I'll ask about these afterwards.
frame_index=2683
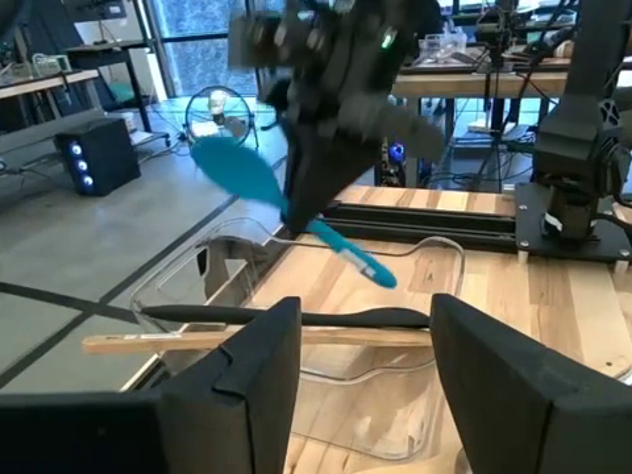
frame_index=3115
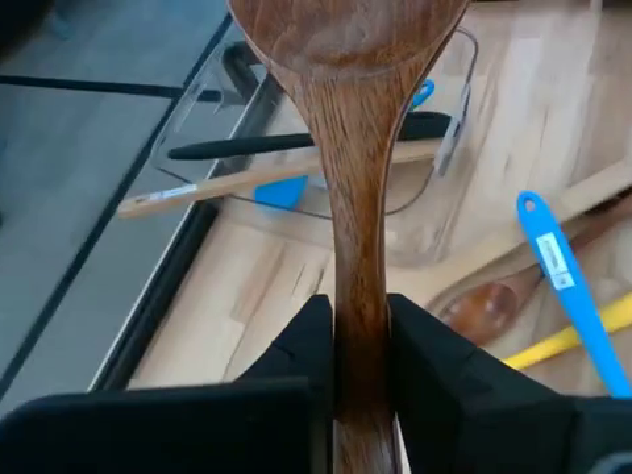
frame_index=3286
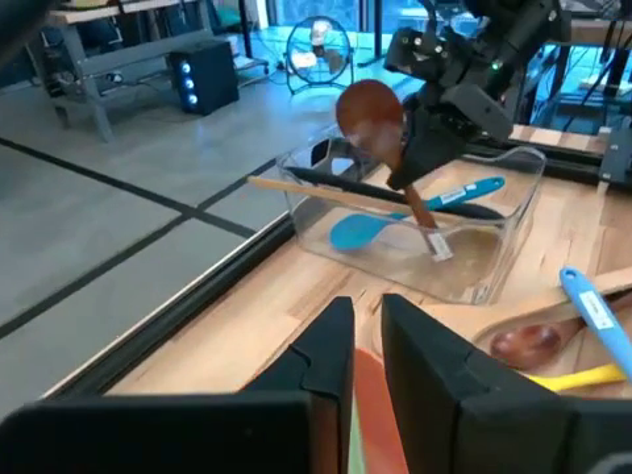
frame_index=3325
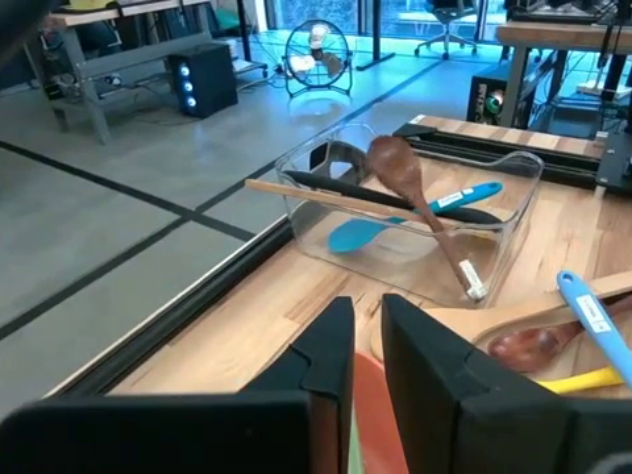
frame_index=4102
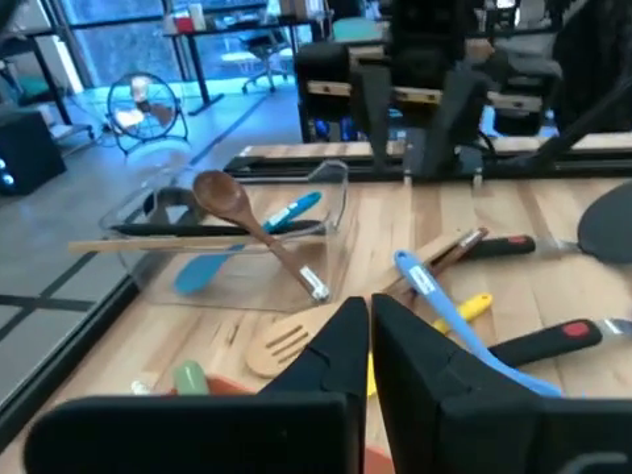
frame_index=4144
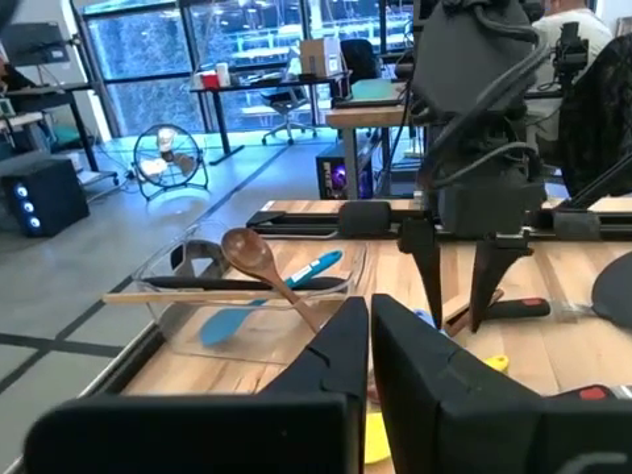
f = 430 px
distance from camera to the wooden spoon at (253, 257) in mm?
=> 508 mm
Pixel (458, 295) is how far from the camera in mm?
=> 554 mm
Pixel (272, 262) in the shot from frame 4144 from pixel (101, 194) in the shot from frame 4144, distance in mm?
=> 4070 mm
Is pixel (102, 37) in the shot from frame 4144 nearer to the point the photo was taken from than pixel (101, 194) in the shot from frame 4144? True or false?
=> false
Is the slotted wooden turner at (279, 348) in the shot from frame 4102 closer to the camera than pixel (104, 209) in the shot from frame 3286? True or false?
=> true
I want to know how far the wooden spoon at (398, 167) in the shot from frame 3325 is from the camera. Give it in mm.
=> 452 mm
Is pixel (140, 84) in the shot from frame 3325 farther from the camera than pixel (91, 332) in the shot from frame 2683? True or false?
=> true
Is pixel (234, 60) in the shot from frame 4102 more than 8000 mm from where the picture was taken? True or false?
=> false
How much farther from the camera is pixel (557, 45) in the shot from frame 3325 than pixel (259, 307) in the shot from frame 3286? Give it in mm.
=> 1079 mm
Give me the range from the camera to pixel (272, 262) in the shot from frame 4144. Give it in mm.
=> 512 mm
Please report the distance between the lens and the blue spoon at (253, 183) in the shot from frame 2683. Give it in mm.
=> 297 mm
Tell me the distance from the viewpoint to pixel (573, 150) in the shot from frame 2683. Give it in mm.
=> 443 mm
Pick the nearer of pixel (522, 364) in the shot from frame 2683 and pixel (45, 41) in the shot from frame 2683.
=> pixel (522, 364) in the shot from frame 2683
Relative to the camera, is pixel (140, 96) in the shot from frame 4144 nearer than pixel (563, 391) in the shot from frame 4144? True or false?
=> false
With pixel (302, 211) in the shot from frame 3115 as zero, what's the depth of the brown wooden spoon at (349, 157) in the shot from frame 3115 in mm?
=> -332 mm
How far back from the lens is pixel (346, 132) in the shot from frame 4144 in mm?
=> 1885 mm
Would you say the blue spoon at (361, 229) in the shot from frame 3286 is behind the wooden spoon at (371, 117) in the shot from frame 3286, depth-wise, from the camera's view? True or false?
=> true
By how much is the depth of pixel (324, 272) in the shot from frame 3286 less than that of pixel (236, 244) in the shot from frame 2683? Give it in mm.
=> 73 mm
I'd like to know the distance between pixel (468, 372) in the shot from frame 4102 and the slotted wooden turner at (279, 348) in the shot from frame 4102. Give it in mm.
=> 363 mm
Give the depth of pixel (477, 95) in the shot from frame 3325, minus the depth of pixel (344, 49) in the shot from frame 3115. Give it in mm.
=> 2260 mm
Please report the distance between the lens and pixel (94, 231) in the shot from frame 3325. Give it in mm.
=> 2200 mm
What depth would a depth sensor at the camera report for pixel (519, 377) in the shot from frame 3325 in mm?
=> 63 mm
